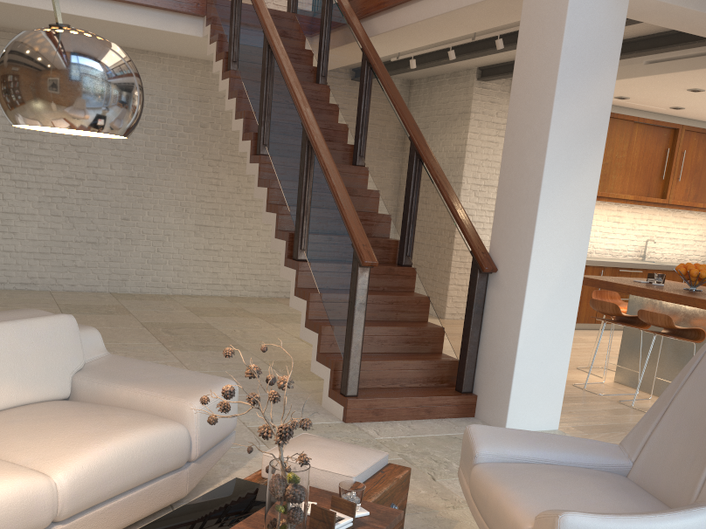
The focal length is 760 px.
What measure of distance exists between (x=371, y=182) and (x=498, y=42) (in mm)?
4171

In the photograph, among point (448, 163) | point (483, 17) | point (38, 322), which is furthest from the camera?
point (448, 163)

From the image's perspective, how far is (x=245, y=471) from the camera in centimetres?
376

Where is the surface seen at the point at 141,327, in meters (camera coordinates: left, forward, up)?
(2.06, 7.35, -0.61)

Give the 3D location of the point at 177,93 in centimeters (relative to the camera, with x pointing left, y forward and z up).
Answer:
(211, 955, 203)

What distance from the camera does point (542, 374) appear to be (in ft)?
16.4

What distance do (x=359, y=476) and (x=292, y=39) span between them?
633cm

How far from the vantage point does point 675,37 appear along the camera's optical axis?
6.97m

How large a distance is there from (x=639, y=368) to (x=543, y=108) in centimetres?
291

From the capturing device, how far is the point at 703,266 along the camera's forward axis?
631cm

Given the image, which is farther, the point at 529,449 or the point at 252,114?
the point at 252,114

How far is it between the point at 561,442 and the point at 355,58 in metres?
4.81

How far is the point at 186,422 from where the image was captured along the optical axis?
128 inches

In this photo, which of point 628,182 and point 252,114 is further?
point 628,182

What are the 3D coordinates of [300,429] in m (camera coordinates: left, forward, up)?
(0.32, 4.56, -1.01)

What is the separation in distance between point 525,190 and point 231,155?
18.7ft

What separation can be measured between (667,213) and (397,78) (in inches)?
168

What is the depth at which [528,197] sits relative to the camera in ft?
16.1

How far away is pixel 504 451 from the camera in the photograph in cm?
304

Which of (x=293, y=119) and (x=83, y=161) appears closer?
(x=293, y=119)

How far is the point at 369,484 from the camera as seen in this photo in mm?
2797

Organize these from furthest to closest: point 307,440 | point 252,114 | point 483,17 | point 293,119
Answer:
point 252,114 → point 483,17 → point 293,119 → point 307,440

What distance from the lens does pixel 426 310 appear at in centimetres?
584
